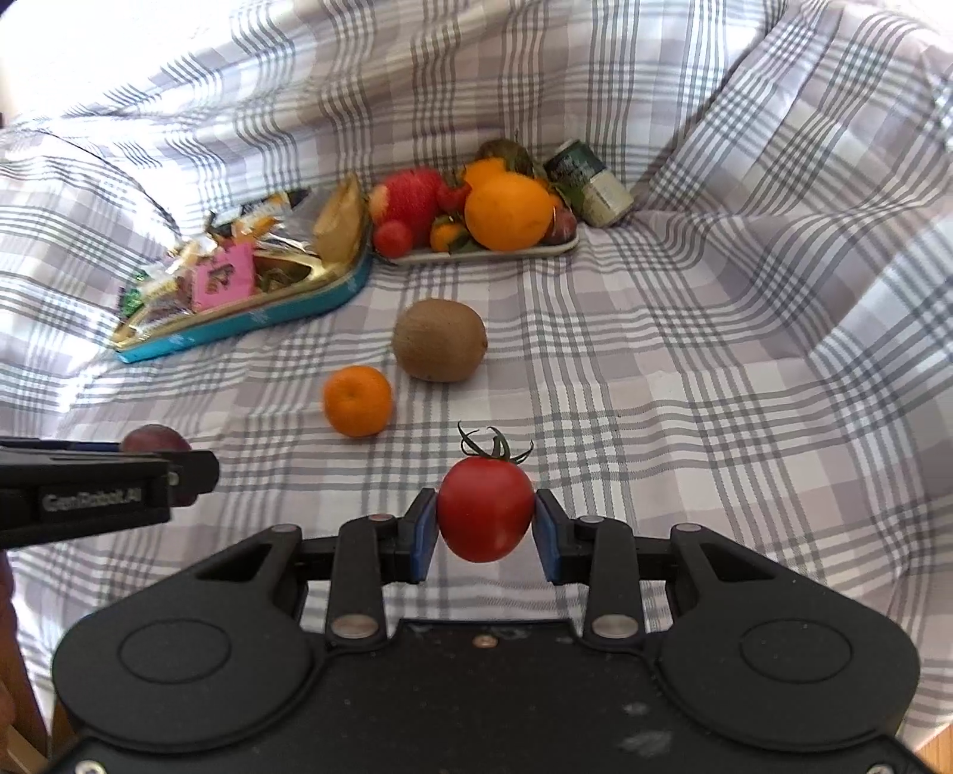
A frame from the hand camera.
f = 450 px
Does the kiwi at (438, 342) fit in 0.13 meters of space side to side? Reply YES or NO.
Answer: YES
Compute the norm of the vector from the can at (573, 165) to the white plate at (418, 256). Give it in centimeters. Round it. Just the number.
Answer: 19
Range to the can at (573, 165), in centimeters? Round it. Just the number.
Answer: 41
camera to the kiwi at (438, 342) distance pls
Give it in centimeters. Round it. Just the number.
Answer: 26
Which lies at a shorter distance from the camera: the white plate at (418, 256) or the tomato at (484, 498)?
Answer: tomato
